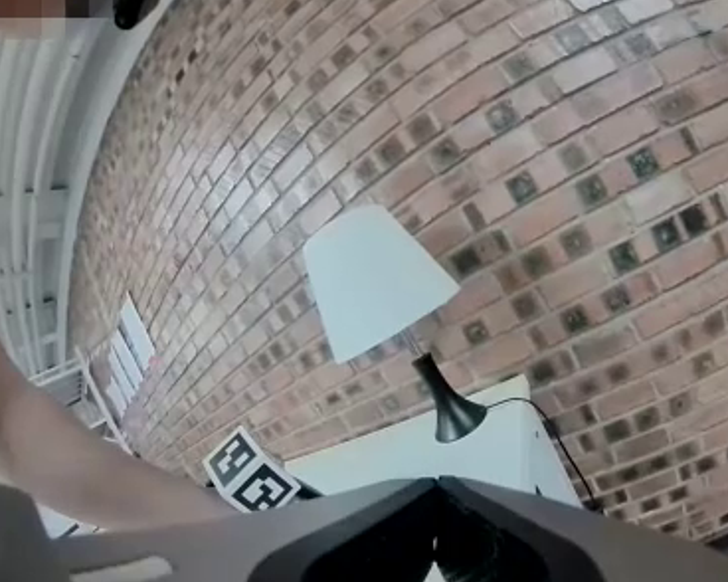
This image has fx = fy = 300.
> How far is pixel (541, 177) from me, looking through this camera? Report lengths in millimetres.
Looks like 412 mm.
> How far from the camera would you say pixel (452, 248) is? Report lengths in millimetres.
Maybe 507 mm.
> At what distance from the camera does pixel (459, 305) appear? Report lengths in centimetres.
Pixel (459, 305) sits about 51.6 cm away.
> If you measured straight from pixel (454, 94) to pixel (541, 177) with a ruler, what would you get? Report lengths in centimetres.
It comes to 20.9 cm.
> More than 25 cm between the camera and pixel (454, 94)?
Yes
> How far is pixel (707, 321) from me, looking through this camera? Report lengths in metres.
Depth: 0.288 m.
